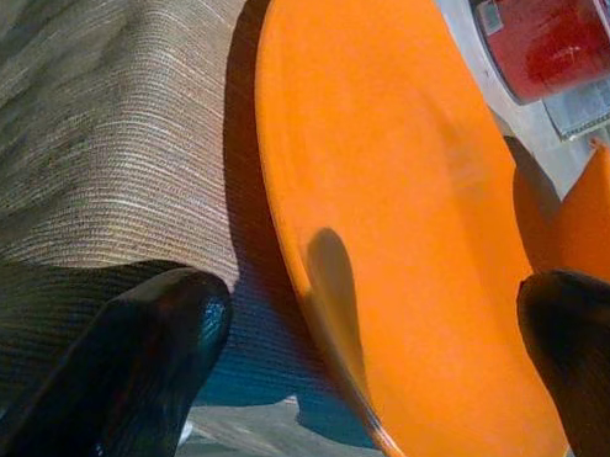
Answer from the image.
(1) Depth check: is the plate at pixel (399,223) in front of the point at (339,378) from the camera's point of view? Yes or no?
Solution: no
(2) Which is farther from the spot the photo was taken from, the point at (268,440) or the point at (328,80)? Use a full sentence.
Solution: Between the point at (328,80) and the point at (268,440), the one that lies farther from the camera is the point at (328,80).
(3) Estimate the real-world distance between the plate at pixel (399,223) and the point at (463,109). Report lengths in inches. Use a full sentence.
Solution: The point at (463,109) lies at a distance from the plate at pixel (399,223) of about 4.3 inches.
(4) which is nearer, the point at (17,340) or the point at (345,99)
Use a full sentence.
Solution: Of the point at (17,340) and the point at (345,99), the lower depth value goes to the point at (17,340).
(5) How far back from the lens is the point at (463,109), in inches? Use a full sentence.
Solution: The distance between the lens and the point at (463,109) is 10.2 inches.
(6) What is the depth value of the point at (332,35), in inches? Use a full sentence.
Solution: The image puts the point at (332,35) at a depth of 7.0 inches.
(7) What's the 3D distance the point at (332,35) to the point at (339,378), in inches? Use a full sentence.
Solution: A string stretched from the point at (332,35) to the point at (339,378) would measure 4.7 inches.
